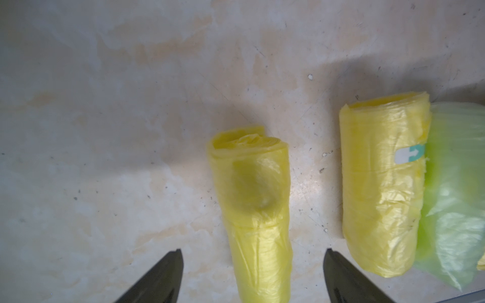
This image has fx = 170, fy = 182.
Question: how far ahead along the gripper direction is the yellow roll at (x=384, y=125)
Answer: 0.042 metres

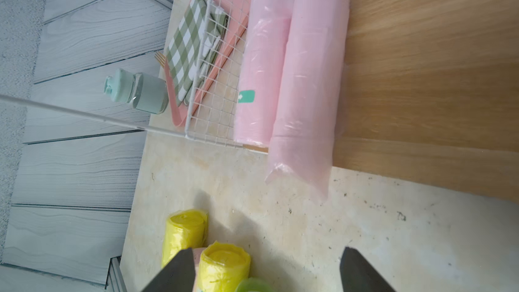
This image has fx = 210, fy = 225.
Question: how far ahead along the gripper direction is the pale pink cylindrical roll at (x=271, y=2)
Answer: 0.136 metres

